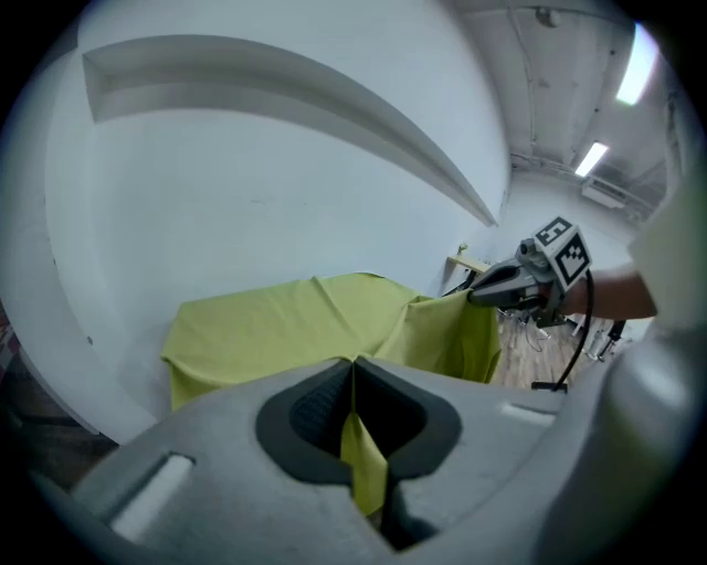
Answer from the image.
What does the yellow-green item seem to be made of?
It seems to be made of fabric.
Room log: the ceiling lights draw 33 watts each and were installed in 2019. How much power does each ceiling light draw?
Each ceiling light draws 33 watts.
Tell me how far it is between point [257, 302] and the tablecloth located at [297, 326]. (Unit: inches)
Approx. 6.4 inches
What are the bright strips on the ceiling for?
Lighting the room
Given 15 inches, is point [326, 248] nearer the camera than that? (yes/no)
No
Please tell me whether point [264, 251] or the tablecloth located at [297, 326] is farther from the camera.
Point [264, 251]
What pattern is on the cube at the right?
It has black and white square marker patterns.
